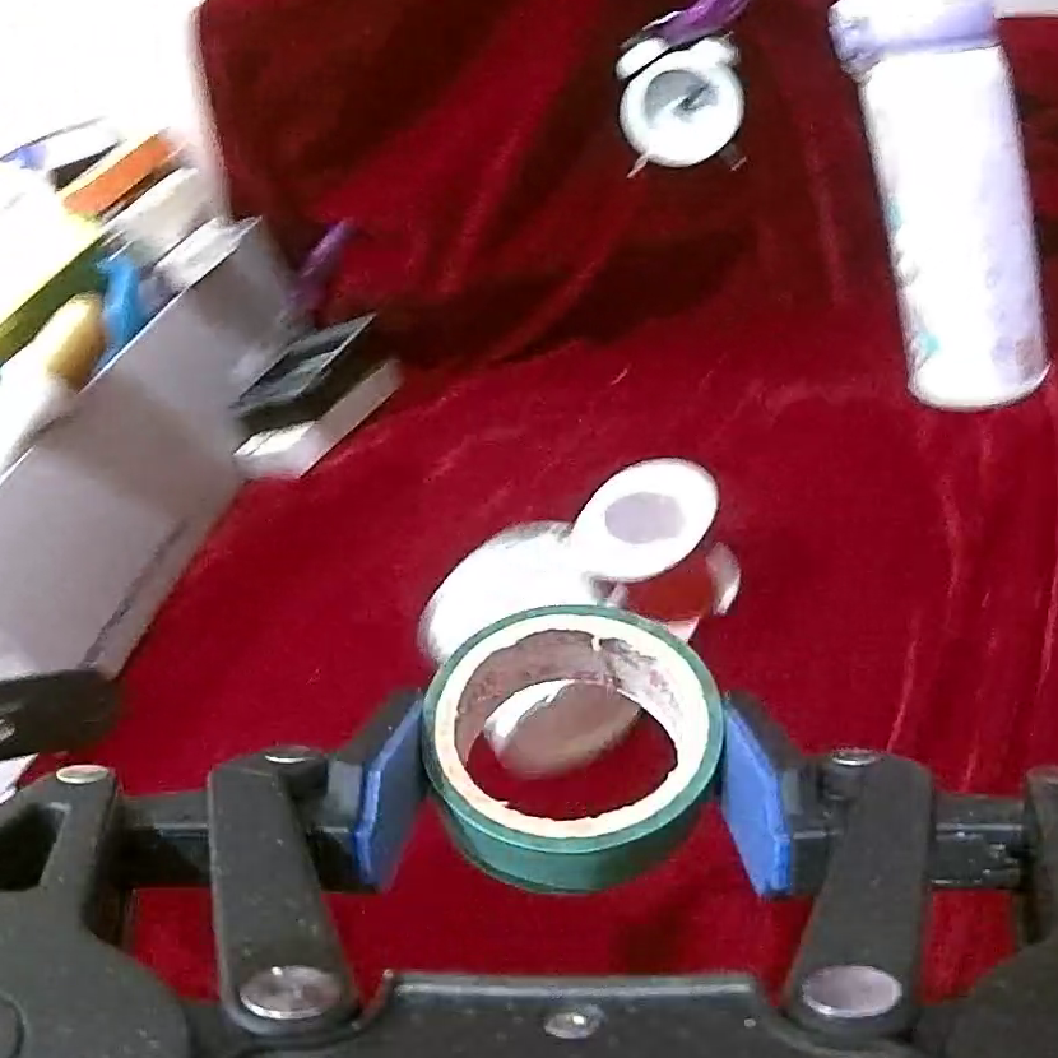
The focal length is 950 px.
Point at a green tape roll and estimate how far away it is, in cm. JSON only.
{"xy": [618, 652], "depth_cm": 13.8}
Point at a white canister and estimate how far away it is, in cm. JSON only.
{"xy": [917, 24], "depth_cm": 31.7}
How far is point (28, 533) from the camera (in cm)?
39.1
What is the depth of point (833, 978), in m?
0.058
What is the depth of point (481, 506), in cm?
45.6
